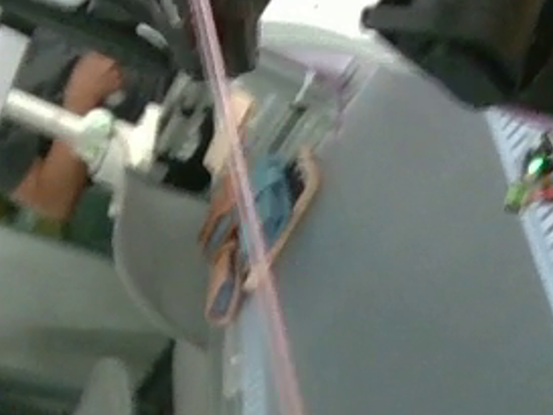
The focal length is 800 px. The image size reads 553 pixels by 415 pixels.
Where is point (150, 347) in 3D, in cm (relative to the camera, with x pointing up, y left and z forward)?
(-60.1, 52.8, 348.0)

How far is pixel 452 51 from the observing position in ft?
1.188

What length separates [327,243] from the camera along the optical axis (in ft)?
2.371

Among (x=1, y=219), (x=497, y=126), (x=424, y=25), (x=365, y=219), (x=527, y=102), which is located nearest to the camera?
(x=424, y=25)

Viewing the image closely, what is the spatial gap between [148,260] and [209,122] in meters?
0.373

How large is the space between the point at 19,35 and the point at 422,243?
0.484 metres

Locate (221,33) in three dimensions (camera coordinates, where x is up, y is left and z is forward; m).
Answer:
(0.029, 0.009, 0.134)

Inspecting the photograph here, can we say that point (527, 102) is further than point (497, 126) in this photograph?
No

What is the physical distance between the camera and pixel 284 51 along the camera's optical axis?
78.6 cm

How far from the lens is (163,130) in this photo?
138.8cm

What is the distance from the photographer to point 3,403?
3.501m

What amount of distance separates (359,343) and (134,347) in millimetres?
2974

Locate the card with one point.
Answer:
[235,177]

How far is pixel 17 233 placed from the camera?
3168 millimetres

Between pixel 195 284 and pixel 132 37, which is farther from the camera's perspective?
pixel 195 284

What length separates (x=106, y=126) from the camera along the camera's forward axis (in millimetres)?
1363

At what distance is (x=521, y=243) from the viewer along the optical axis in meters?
0.470

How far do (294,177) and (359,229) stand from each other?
0.149m
